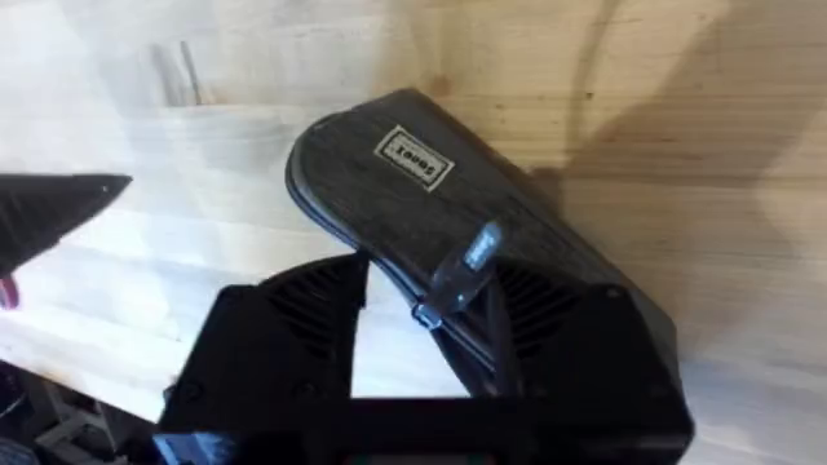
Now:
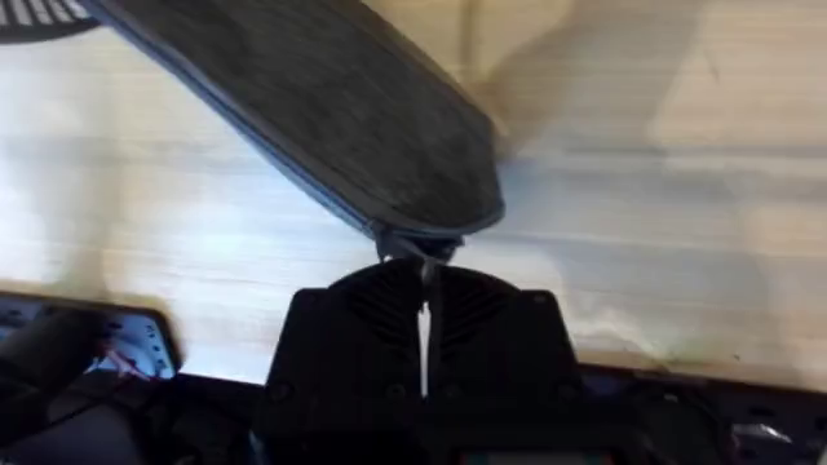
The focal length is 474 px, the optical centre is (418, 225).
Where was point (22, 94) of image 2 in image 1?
[226, 243]
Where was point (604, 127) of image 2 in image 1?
[810, 346]
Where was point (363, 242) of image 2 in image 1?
hidden
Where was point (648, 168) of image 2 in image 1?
out of view
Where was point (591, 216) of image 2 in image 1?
[791, 438]
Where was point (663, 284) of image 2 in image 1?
out of view
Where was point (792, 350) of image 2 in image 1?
out of view
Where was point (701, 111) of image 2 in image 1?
out of view
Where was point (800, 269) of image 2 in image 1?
out of view
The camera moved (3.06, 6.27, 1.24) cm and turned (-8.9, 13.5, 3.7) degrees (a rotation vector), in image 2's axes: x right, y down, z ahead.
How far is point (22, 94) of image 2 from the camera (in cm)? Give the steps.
Same point in image 1: (226, 243)
Lens distortion: small
Without the rotation = (226, 243) rotated by (8.9, -13.5, -3.7) degrees = (77, 184)
Parallax in y = 184 - 94 = 90 px
Pixels from centre = 184 - 225 = -41 px
Depth = (focal length × move down - pixels from centre × move ahead) / parallax = (474 × 6.27 - (-41) × 1.24) / 90 = (2971.98 - (-50.84)) / 90 = 3022.82 / 90 = 33.6 cm
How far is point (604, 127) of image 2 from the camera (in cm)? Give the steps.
Same point in image 1: (810, 346)
Lens distortion: small
Without the rotation = (810, 346) rotated by (8.9, -13.5, -3.7) degrees = (648, 240)
Parallax in y = 240 - 127 = 113 px
Pixels from centre = 240 - 225 = 15 px
Depth = (focal length × move down - pixels from centre × move ahead) / parallax = (474 × 6.27 - 15 × 1.24) / 113 = (2971.98 - 18.6) / 113 = 2953.38 / 113 = 26.1 cm
